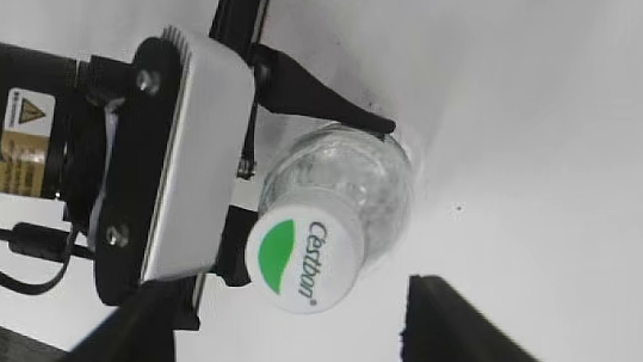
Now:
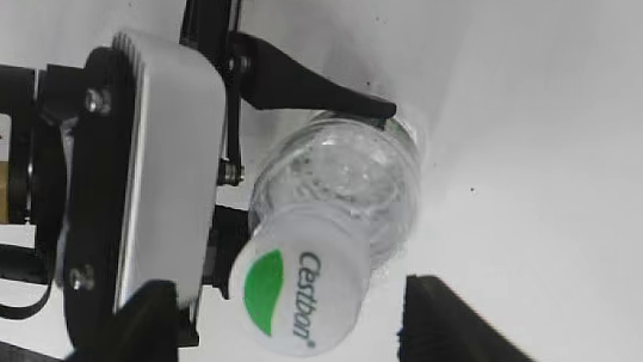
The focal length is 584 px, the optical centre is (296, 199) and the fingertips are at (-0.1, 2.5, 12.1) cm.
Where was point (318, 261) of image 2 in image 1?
[325, 230]
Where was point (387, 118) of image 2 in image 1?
[386, 134]
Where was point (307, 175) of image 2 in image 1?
[312, 173]
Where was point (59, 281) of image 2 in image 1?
[89, 243]
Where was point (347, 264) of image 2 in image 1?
[350, 234]
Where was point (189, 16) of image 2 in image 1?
[217, 25]
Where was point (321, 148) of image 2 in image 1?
[329, 148]
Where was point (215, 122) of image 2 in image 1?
[244, 113]
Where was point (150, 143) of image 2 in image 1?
[189, 126]
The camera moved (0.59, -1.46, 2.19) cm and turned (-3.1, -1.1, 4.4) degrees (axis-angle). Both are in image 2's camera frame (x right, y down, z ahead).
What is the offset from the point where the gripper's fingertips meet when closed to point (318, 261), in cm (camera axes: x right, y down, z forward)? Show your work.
In image 1: (325, 230)
Lens distortion: small
Corrected for the turn = (325, 230) rotated by (3.1, 1.1, -4.4) degrees = (337, 196)
Shift in y = 196 - 261 = -65 px
Pixels from centre = 196 - 199 = -3 px
Depth = (focal length * move down - pixels from centre * move ahead) / shift = (584 * (-1.46) - (-3) * 2.19) / (-65) = (-852.64 - (-6.57)) / (-65) = -846.07 / (-65) = 13.0 cm
Right of the camera = (x - centre x) * depth / focal length = (318 - 296) * 13.0 / 584 = 0.5 cm
Down from the camera = (y - centre y) * depth / focal length = (261 - 199) * 13.0 / 584 = 1.4 cm
From the fingertips = (right, down, depth) - fingertips = (0.5, 1.4, 13.0) - (-0.1, 2.5, 12.1) = (0.6, -1.1, 0.9) cm
Between the fingers? maybe
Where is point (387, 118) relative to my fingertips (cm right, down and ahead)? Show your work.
In image 1: (386, 134)
Lens distortion: small
Corrected for the turn = (386, 134) rotated by (3.1, 1.1, -4.4) degrees = (392, 94)
Shift in y = 94 - 118 = -24 px
Pixels from centre = 94 - 199 = -105 px
Depth = (focal length * move down - pixels from centre * move ahead) / shift = (584 * (-1.46) - (-105) * 2.19) / (-24) = (-852.64 - (-229.95)) / (-24) = -622.69 / (-24) = 25.9 cm
Right of the camera = (x - centre x) * depth / focal length = (387 - 296) * 25.9 / 584 = 4.0 cm
Down from the camera = (y - centre y) * depth / focal length = (118 - 199) * 25.9 / 584 = -3.6 cm
From the fingertips = (right, down, depth) - fingertips = (4.0, -3.6, 25.9) - (-0.1, 2.5, 12.1) = (4.1, -6.1, 13.8) cm
Between the fingers? no
